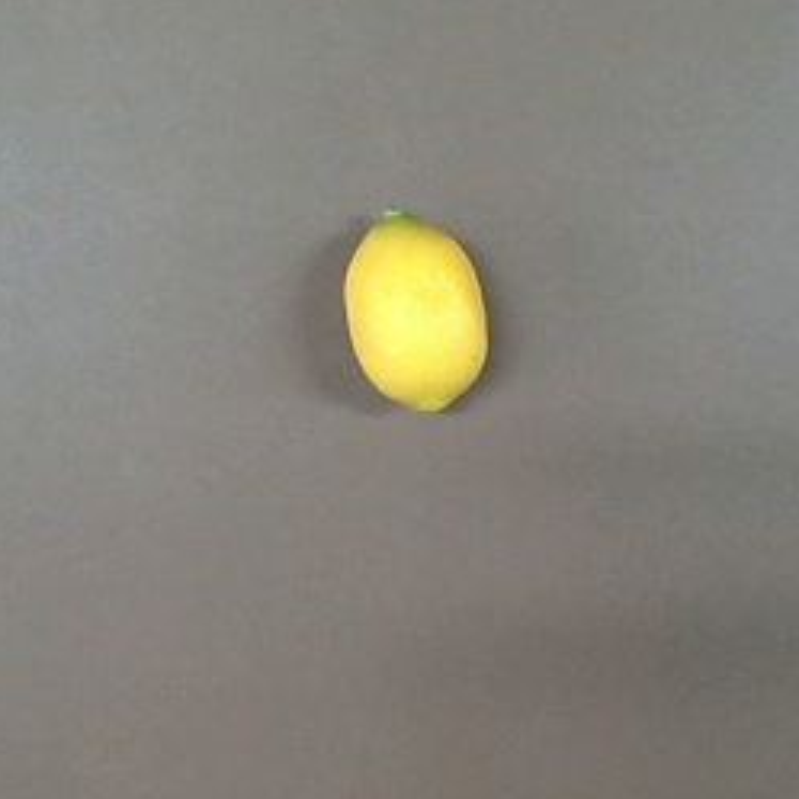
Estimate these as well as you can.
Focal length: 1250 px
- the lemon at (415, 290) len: 9 cm
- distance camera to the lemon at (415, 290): 55 cm
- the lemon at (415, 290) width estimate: 6 cm
